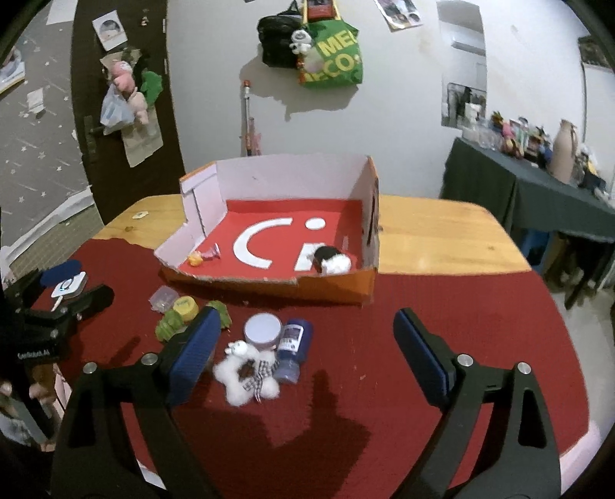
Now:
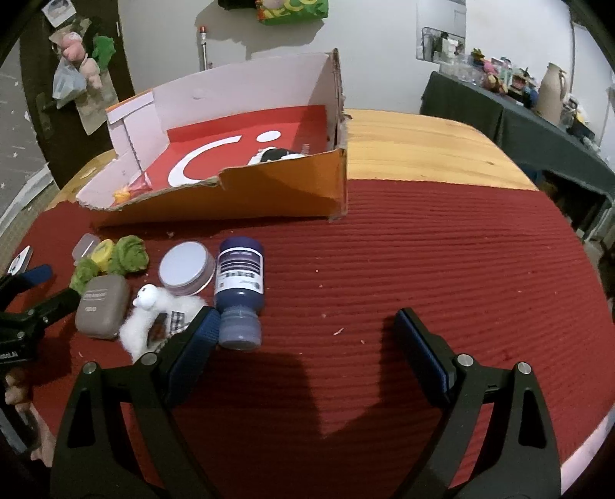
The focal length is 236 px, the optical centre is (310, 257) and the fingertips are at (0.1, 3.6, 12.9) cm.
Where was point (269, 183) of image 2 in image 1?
[327, 285]
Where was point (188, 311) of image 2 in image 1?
[270, 361]
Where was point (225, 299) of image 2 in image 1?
[284, 355]
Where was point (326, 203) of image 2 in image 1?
[361, 296]
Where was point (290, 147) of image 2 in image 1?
[334, 241]
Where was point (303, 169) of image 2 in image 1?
[350, 280]
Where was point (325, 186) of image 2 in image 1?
[362, 288]
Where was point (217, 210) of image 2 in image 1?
[286, 294]
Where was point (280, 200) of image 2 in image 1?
[332, 294]
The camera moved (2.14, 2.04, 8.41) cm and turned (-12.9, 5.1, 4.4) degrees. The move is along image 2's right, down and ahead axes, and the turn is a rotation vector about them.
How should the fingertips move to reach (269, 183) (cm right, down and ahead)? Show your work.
Same point in image 1: (327, 285)
Lens distortion: too large to triangulate
Depth by eye: about 13.8 cm
Right of the camera: about -2.5 cm
Down from the camera: about -4.5 cm
From the fingertips = (right, down, depth) - fingertips = (-2.5, -4.5, 13.8) - (0.1, 3.6, 12.9) = (-2.6, -8.1, 0.9) cm
Between the fingers? no
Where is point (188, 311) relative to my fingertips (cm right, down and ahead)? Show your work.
Same point in image 1: (270, 361)
Lens distortion: too large to triangulate
Depth by eye: about 11.9 cm
Right of the camera: about -7.0 cm
Down from the camera: about 3.1 cm
From the fingertips = (right, down, depth) - fingertips = (-7.0, 3.1, 11.9) - (0.1, 3.6, 12.9) = (-7.1, -0.5, -1.0) cm
Between the fingers? no
